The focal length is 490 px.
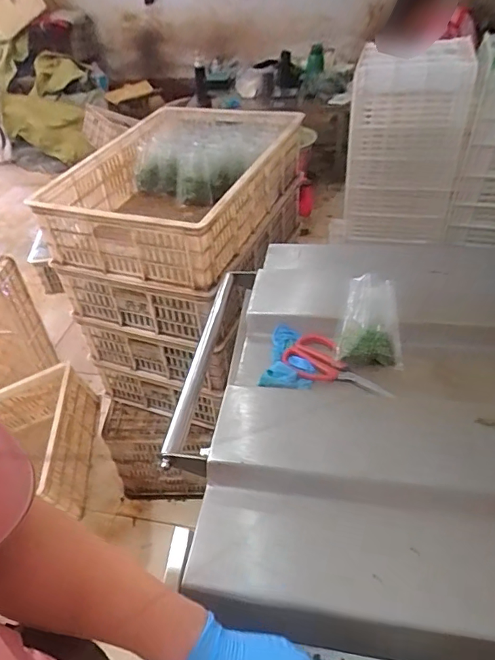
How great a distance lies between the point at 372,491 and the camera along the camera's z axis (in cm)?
53.8

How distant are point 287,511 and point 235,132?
1.284 m

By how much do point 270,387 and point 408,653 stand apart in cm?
34.7

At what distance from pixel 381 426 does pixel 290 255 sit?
47.2cm

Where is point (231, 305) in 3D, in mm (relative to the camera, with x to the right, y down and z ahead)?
(-41, -56, 1182)

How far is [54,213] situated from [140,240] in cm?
22.2

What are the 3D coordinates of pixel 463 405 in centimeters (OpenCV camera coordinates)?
(26.9, 9.6, 61.5)

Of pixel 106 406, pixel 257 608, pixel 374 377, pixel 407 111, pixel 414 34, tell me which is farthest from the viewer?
pixel 414 34

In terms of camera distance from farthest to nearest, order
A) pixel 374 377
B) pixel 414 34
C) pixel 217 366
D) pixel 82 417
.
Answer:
pixel 414 34
pixel 82 417
pixel 217 366
pixel 374 377

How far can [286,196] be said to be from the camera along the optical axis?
4.933ft

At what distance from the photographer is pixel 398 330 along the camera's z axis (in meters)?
0.747

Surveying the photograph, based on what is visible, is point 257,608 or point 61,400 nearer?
point 257,608

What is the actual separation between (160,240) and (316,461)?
666 mm

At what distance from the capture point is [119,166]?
153.5cm

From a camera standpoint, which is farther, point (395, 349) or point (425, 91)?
point (425, 91)

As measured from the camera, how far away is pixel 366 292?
2.528ft

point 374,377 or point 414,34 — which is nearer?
point 374,377

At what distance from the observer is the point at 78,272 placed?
1.239m

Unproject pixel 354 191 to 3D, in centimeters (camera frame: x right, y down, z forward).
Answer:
(36.0, -46.4, 174.1)

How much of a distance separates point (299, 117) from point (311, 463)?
1.186 metres

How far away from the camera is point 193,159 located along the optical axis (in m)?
1.418

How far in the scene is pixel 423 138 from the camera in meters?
1.562

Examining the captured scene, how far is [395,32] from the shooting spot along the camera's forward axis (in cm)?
250.4
